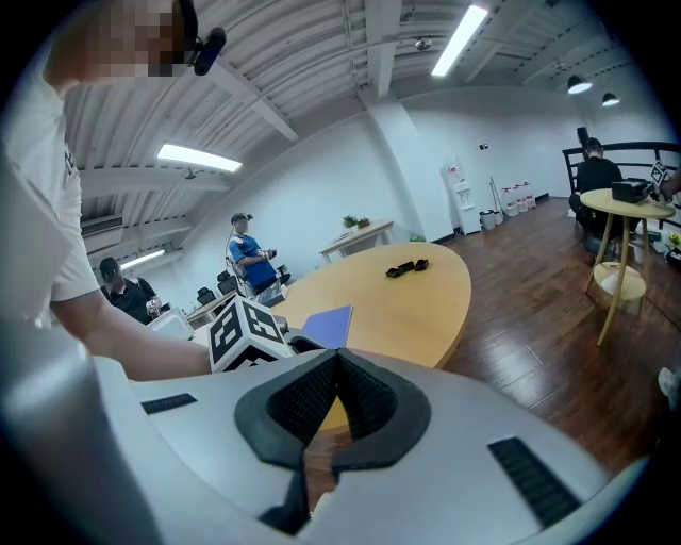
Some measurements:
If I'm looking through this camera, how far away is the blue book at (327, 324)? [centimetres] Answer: 42.9 centimetres
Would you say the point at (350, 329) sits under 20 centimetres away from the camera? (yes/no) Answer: no
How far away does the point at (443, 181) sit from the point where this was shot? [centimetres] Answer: 231.3 centimetres
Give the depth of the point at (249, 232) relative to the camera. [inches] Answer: 123.4 inches
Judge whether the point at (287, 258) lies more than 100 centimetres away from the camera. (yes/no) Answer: yes
